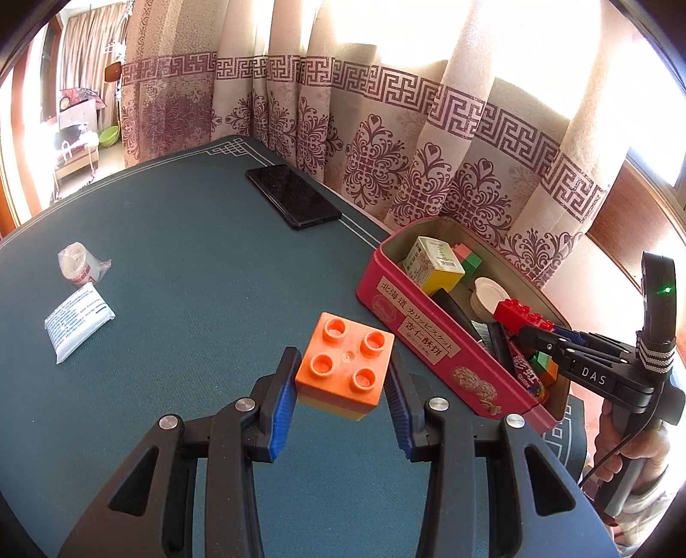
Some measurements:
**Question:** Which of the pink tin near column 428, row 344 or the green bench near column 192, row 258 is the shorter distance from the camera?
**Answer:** the pink tin

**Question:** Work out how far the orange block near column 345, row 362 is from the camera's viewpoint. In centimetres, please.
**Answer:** 9.3 cm

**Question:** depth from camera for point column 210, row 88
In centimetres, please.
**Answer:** 37.4 cm

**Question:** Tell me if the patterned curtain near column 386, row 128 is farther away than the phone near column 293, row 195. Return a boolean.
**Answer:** false

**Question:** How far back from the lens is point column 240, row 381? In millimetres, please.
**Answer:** 184 mm

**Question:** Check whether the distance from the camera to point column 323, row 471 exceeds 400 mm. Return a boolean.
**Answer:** false

